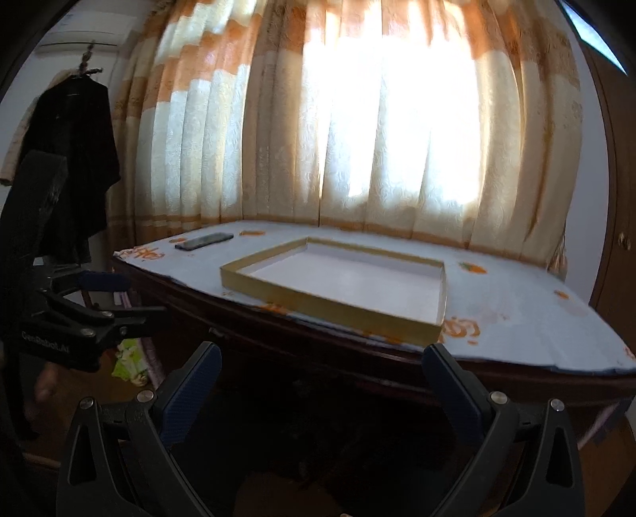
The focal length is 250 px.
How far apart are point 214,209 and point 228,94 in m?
0.473

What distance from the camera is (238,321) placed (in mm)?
283

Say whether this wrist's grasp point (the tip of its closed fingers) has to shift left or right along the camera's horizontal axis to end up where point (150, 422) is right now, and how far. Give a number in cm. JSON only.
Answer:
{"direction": "left", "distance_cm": 5.1}

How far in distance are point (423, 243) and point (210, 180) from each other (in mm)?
791

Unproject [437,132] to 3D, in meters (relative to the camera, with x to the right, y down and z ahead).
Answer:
(0.313, -0.385, 0.532)

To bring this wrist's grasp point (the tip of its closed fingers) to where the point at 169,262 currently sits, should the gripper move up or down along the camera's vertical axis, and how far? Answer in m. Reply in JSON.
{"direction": "up", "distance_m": 0.059}

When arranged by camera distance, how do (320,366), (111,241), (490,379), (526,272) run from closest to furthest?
1. (490,379)
2. (320,366)
3. (526,272)
4. (111,241)

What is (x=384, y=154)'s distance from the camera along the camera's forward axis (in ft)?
1.998

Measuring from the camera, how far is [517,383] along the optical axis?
171 mm

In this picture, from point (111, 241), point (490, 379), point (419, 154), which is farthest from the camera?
point (111, 241)

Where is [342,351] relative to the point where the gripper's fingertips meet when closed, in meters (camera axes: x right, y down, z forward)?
(0.020, 0.040, 0.106)

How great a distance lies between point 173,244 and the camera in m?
0.519

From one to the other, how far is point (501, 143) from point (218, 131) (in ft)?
3.094

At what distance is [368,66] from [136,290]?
831 millimetres

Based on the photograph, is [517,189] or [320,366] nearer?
[320,366]

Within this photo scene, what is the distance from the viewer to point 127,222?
3.839 ft

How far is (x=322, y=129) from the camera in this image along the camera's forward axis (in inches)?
25.64

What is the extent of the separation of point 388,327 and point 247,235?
498 mm

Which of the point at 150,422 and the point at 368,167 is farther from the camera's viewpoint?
the point at 368,167

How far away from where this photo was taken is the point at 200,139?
0.794 metres

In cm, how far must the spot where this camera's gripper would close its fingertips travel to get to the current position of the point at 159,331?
9.5

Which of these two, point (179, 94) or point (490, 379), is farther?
point (179, 94)

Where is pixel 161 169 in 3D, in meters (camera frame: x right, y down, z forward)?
(-0.796, -0.522, 0.950)

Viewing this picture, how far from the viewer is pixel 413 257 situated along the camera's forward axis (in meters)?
0.421

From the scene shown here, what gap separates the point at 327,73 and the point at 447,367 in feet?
2.677

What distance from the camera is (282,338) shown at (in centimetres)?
26.2

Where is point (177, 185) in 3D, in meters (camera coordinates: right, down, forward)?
(-0.646, -0.399, 0.912)
